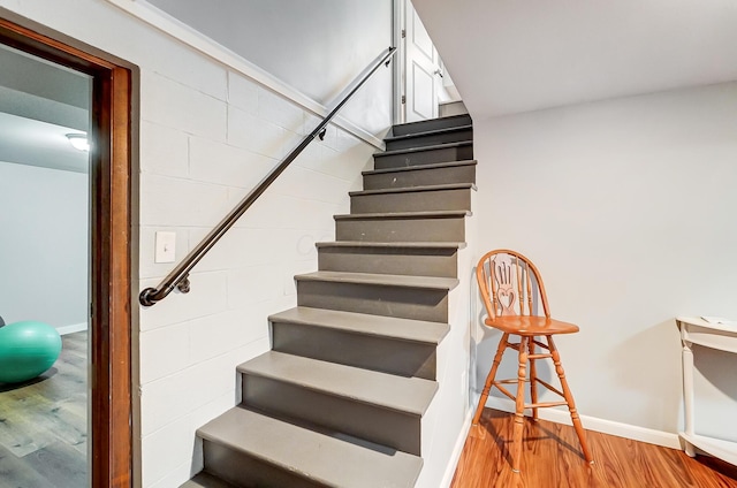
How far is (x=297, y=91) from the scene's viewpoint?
1952 millimetres

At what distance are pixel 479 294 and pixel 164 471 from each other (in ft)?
6.35

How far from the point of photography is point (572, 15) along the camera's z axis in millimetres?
1290

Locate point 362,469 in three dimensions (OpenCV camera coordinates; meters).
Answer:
(-0.02, 0.80, 1.17)

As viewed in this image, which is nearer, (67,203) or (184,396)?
(184,396)

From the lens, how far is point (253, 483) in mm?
1322

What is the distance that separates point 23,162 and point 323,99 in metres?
4.54

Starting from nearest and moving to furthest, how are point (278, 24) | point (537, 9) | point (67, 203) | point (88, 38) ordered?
point (88, 38) → point (537, 9) → point (278, 24) → point (67, 203)

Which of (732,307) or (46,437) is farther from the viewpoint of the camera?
(46,437)

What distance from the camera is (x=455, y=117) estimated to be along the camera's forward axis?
2826 millimetres

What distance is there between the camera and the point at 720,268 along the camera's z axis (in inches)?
69.1

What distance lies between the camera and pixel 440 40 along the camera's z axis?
58.3 inches

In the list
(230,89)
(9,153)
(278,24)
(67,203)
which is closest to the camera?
(230,89)

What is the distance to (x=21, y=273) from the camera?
423cm

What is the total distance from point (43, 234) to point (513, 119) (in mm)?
5868

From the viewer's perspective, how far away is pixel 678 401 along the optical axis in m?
1.84

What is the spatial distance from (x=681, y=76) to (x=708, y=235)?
854mm

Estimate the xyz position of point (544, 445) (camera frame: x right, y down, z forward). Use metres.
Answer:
(0.99, 1.14, 1.86)

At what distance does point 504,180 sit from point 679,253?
1.02m

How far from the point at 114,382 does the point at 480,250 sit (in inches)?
81.4

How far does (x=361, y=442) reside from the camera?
133 centimetres

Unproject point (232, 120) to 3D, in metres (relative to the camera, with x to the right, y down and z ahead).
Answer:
(-0.64, -0.58, 1.54)

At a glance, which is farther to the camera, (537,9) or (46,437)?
(46,437)
